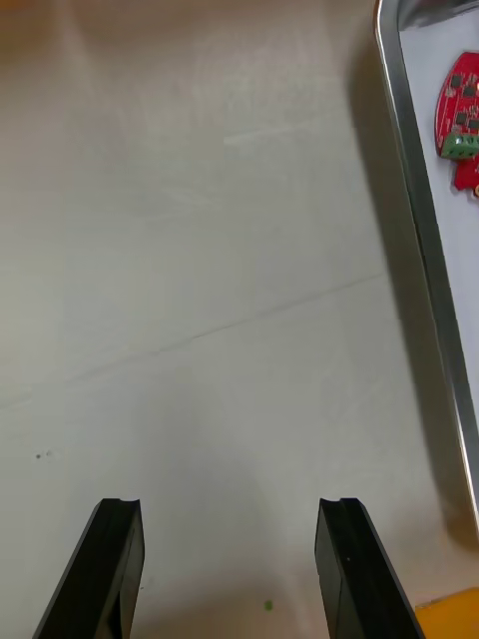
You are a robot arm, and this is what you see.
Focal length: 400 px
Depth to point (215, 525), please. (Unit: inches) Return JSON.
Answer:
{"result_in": 9.6}
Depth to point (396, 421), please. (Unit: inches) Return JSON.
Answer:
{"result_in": 9.6}
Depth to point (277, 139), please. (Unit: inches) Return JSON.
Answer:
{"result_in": 8.3}
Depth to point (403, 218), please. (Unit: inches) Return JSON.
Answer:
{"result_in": 8.8}
